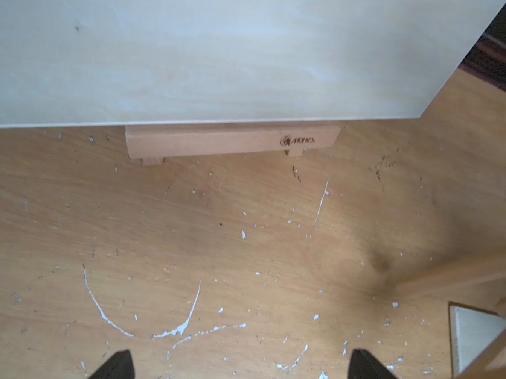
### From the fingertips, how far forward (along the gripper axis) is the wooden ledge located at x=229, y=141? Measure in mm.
The wooden ledge located at x=229, y=141 lies ahead of the gripper tips, along the gripper axis, by 157 millimeters.

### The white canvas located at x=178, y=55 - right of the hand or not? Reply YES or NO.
NO

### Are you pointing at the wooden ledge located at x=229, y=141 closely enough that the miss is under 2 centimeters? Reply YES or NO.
NO

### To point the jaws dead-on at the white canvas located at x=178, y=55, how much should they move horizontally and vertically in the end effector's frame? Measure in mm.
The sideways and vertical offset from the gripper's axis to the white canvas located at x=178, y=55 is 38 millimeters left and 104 millimeters up.

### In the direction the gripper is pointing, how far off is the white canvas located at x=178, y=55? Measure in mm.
The along-axis distance from the fingertips to the white canvas located at x=178, y=55 works out to 136 millimeters.

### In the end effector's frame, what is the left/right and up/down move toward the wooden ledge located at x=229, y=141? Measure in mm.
In the end effector's frame, pointing the fingers straight at the wooden ledge located at x=229, y=141 calls for a shift of 5 millimeters left and 47 millimeters up.

